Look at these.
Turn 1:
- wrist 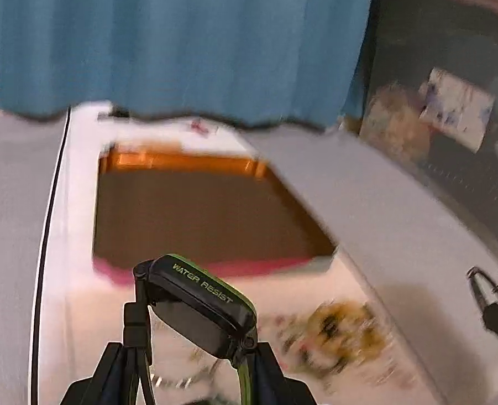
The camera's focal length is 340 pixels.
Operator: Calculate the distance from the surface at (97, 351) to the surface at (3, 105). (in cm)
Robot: 57.6 centimeters
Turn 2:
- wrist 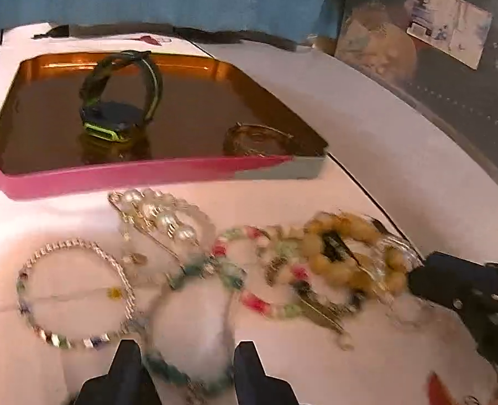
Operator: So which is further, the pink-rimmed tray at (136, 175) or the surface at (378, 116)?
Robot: The surface at (378, 116)
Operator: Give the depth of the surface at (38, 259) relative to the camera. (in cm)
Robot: 13.7 centimeters
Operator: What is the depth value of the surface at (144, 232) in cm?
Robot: 16.7 centimeters
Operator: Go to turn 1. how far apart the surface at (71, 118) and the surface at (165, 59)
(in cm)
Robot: 21.9 centimeters
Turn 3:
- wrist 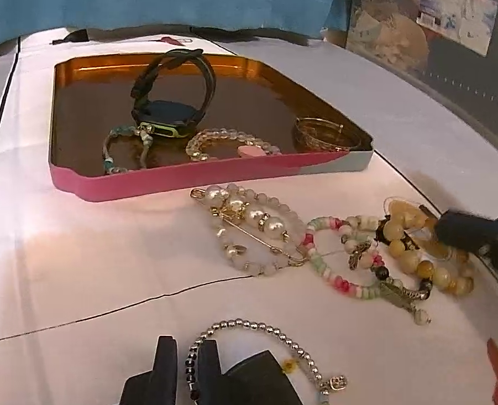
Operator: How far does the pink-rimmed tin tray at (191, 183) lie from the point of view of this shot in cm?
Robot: 20.1 centimeters
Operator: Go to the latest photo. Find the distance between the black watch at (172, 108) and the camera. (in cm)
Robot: 25.5 centimeters
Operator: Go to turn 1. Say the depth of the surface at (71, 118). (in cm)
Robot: 59.1 centimeters
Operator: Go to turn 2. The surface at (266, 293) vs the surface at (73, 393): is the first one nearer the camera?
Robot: No
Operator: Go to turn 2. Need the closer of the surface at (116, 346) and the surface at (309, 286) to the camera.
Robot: The surface at (116, 346)
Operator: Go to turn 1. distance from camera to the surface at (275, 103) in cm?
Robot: 66.3 centimeters
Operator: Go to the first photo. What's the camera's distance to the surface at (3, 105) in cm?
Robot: 52.5 centimeters
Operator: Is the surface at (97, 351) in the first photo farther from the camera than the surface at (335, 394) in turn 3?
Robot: Yes
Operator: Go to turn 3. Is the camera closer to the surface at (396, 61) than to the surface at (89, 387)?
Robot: No
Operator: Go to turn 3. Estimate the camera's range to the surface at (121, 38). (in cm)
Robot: 50.7 centimeters
